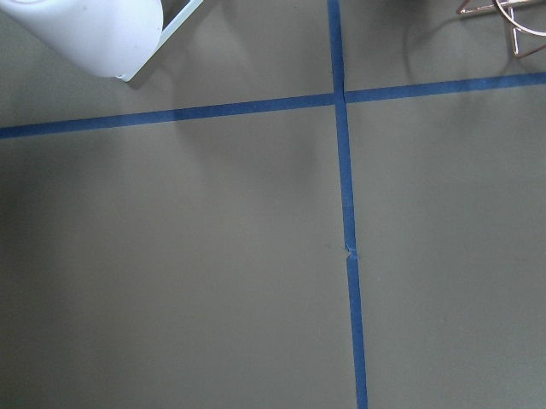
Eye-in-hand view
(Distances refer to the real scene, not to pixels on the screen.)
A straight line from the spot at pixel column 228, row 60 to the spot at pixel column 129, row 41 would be 4.5 in long.
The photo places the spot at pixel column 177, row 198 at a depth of 14.1 in.
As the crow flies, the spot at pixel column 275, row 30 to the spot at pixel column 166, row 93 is 4.3 in.
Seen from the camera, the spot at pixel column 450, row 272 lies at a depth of 13.8 in.
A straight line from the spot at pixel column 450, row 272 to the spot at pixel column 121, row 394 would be 12.9 in long.
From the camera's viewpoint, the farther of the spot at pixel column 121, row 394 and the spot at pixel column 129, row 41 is the spot at pixel column 121, row 394.
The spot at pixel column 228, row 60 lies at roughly 13.5 in from the camera.
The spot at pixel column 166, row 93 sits 13.7 in from the camera.
